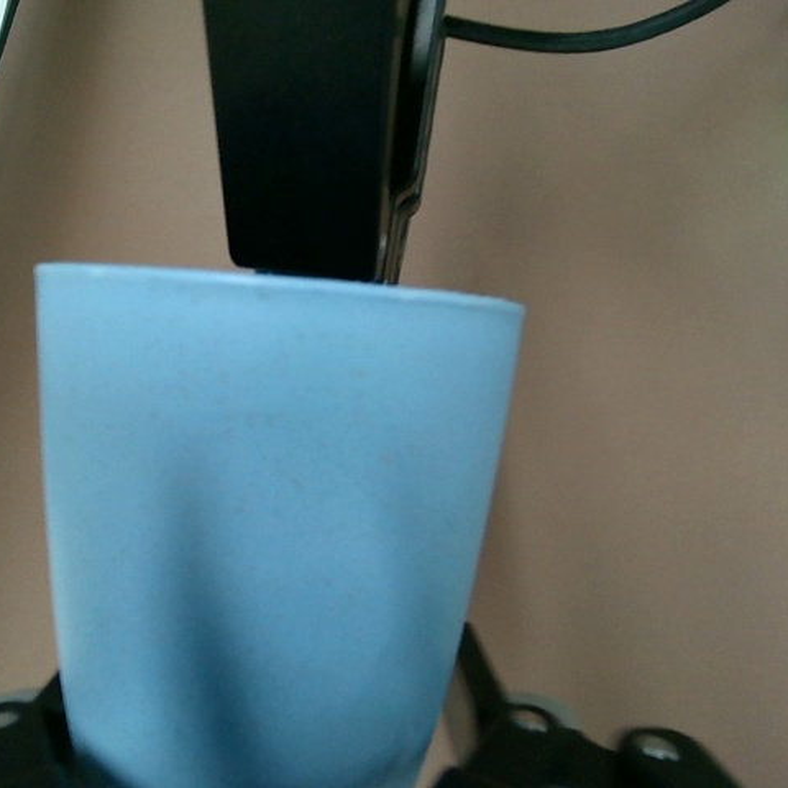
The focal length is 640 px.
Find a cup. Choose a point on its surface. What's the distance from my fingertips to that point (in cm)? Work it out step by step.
Where the fingertips would meet: pixel (286, 641), depth ~ 16.4 cm
Cup: pixel (273, 524), depth ~ 9.3 cm
Ahead = object depth - fingertip depth = 9.3 - 16.4 = -7.1 cm
Right of the fingertips ~ 0.3 cm
Down from the fingertips ~ -4.4 cm
Distance = sqrt(ahead**2 + right**2 + down**2) = sqrt((-7.1)**2 + 0.3**2 + (-4.4)**2) = 8.4 cm
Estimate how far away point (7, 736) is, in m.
0.10
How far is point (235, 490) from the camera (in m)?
0.09
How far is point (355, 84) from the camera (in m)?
0.11
